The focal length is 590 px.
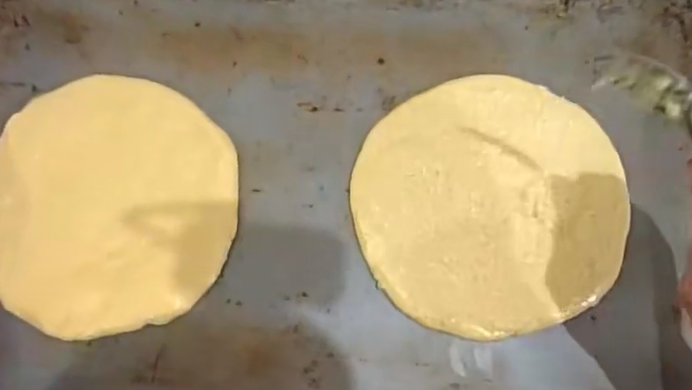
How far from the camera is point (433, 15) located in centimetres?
51.5

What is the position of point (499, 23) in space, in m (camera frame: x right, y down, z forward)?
(0.131, -0.145, 0.510)

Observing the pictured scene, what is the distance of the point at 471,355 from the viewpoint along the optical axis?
1.438ft

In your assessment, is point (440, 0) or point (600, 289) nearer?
point (600, 289)

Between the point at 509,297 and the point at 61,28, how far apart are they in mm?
438

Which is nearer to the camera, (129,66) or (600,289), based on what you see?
(600,289)

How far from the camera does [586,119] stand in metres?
0.473

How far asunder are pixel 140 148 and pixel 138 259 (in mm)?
90

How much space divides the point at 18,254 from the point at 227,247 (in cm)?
15.9

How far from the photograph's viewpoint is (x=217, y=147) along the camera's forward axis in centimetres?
47.8

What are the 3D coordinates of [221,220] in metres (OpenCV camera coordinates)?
(-0.098, 0.020, 0.464)

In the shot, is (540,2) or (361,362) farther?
(540,2)

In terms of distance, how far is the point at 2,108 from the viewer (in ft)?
1.648

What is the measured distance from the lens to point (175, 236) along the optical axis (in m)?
0.455

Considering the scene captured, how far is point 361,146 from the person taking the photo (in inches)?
18.81

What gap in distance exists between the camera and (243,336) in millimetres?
446

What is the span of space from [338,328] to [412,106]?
185mm

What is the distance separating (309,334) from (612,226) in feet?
0.801

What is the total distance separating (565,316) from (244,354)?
23.9 cm

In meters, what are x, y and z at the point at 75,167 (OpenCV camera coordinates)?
(-0.215, -0.022, 0.468)

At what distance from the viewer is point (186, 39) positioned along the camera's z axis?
51.3 cm
